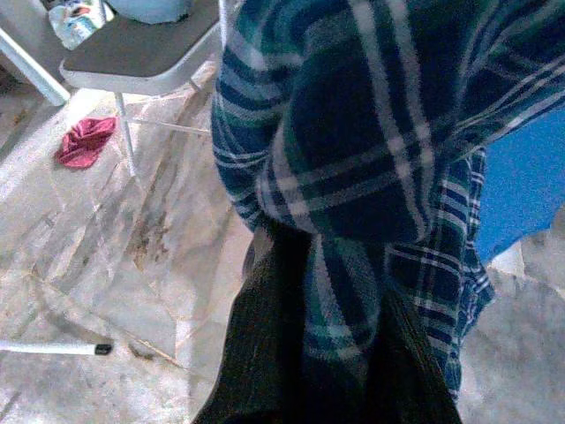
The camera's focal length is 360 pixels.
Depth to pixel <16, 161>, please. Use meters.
1.380 m
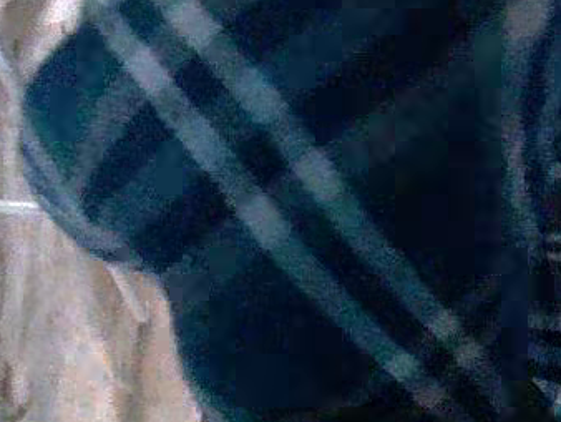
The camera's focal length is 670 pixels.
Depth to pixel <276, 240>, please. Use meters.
0.052 m
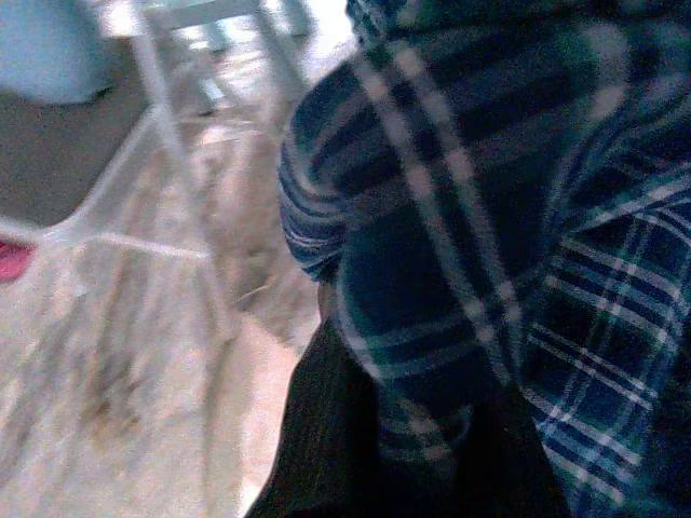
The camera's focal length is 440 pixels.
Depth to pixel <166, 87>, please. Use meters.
0.591 m
